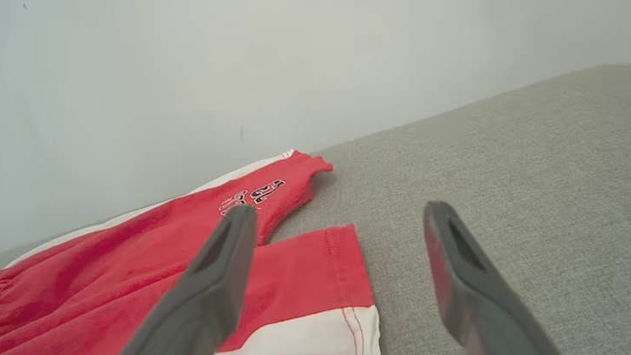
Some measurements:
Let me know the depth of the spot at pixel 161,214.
15.9 in or so.

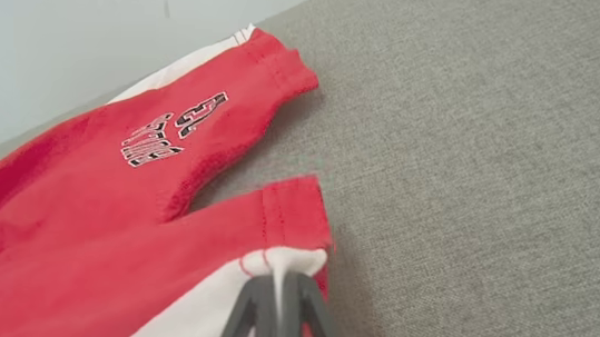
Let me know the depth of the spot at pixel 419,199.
7.8 in or so.

